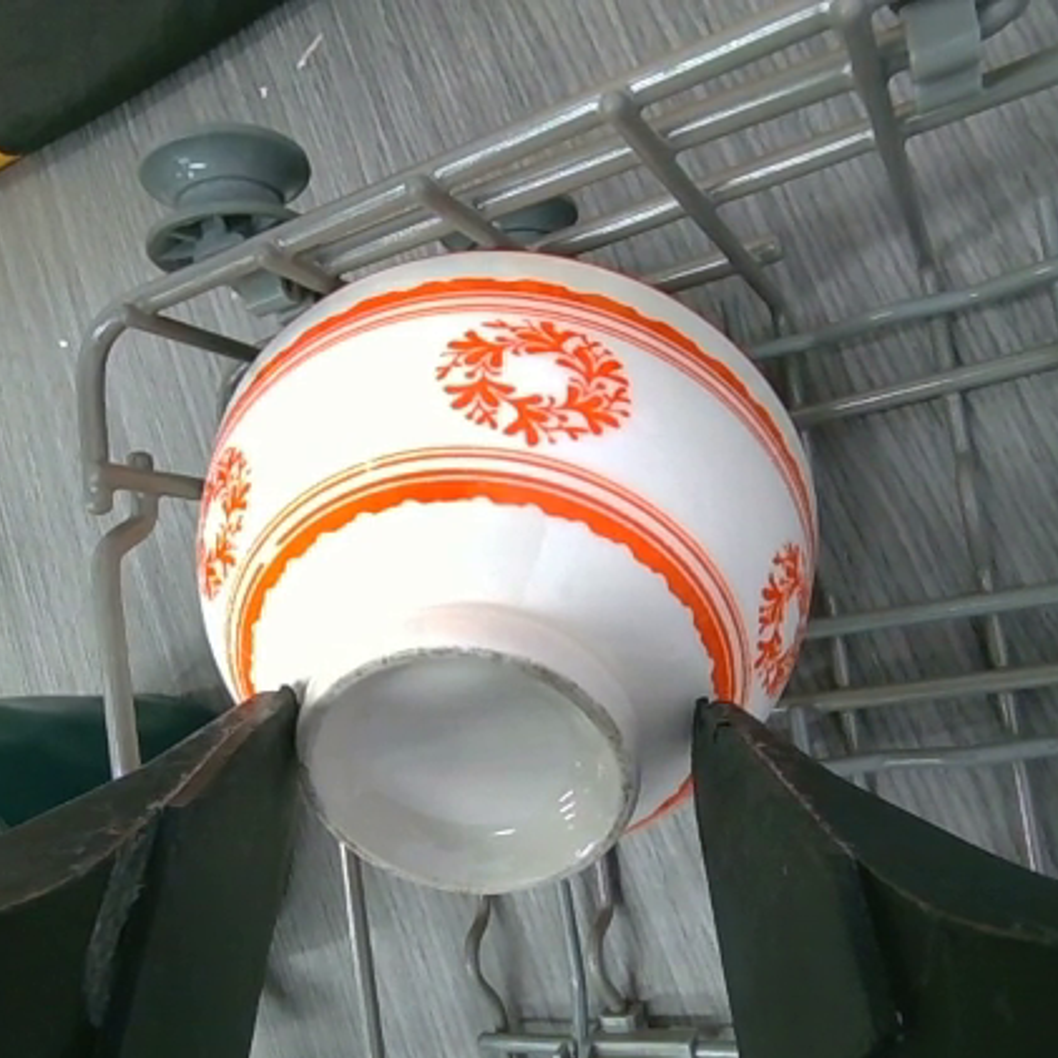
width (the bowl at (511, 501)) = 9 cm
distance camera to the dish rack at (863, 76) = 12 cm
